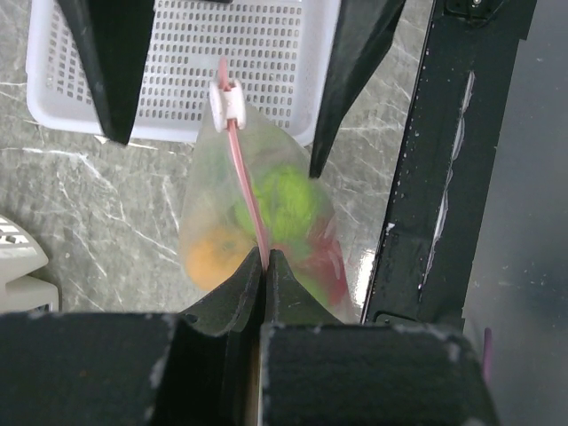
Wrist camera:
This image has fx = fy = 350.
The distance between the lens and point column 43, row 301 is 461 mm.
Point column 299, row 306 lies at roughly 86 mm from the camera.
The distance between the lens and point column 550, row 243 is 450 mm.
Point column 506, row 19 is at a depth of 457 mm.
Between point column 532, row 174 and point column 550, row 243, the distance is 93 mm.
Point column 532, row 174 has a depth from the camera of 453 mm.
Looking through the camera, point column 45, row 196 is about 508 mm away.
